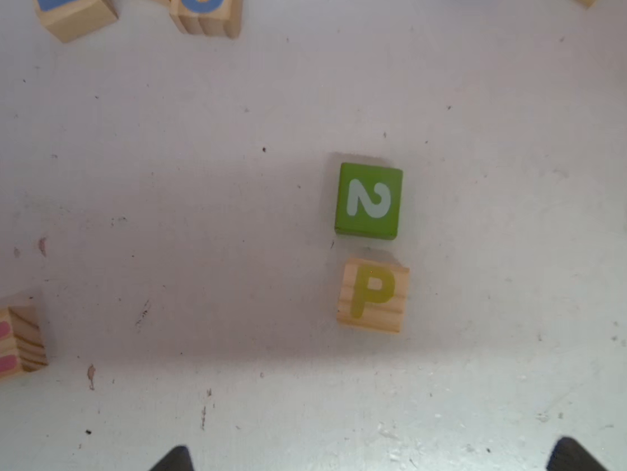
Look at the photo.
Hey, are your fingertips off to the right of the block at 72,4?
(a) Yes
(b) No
a
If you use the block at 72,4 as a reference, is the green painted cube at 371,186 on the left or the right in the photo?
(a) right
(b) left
a
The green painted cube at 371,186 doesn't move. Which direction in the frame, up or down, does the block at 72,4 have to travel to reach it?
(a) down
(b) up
a
